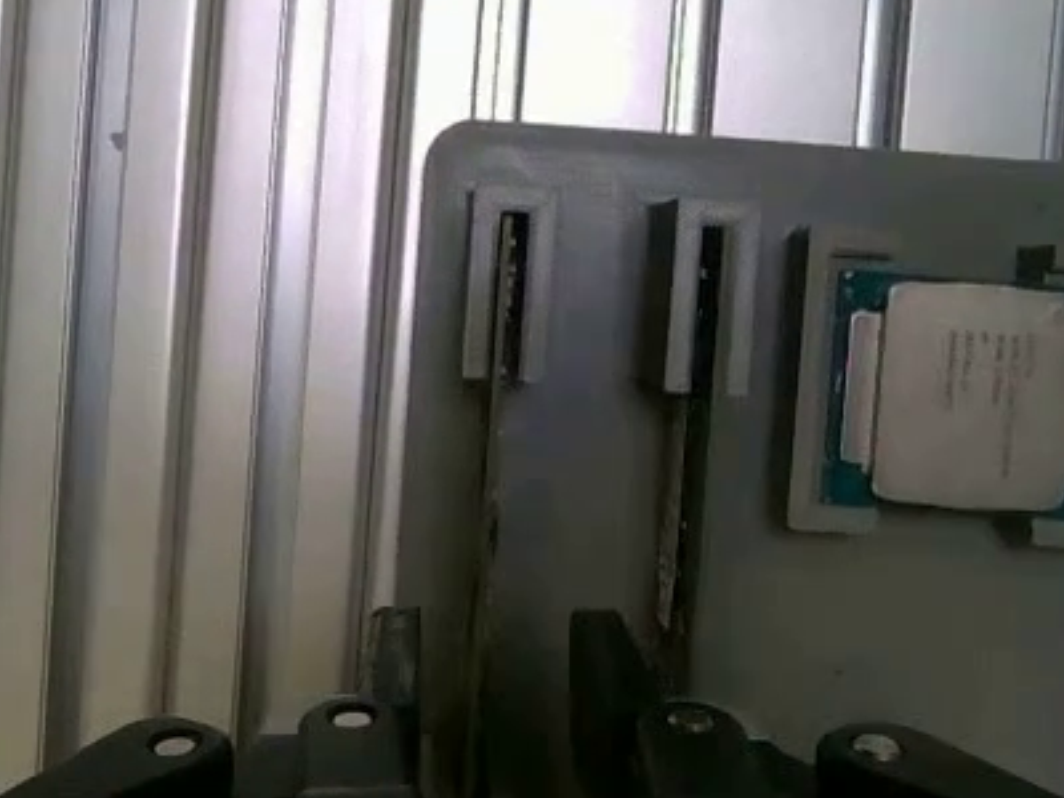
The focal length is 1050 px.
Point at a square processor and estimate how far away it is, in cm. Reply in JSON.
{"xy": [966, 381], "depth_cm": 19.6}
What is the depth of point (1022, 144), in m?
0.217
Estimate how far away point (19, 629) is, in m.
0.220
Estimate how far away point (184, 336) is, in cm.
22.1
